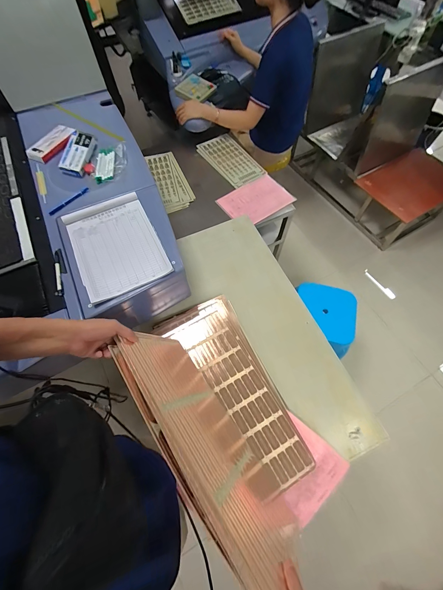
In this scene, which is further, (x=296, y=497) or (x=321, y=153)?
(x=321, y=153)

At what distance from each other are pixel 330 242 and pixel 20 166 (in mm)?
1975

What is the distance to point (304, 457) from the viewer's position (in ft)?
2.10

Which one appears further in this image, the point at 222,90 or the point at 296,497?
the point at 222,90

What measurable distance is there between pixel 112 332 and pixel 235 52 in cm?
183.2

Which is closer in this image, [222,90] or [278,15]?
[278,15]

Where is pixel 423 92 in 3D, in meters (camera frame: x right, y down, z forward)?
(1.255, -1.252, 1.630)

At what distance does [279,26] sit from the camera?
1.18 metres

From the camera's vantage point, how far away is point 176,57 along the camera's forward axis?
4.706 ft

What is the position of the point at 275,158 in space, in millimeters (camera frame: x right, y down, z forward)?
(338, -843, 1630)

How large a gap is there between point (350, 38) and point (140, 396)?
100.54 inches

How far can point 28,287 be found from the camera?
662 mm

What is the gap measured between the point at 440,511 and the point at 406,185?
6.523 ft

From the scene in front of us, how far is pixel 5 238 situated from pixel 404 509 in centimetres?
236.3

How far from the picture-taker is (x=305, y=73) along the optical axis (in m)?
1.34

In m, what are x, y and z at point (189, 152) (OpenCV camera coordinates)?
(-0.176, -0.784, 1.463)

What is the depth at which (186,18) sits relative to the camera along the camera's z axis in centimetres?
153.9

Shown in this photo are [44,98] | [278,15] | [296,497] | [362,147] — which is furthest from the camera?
[362,147]

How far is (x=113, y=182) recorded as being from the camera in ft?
2.78

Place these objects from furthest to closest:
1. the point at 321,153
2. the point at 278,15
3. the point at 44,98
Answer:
the point at 321,153 > the point at 44,98 > the point at 278,15

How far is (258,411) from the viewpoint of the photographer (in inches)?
27.30

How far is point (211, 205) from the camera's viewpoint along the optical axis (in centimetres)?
119.9

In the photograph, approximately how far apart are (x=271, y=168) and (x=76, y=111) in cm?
111.7
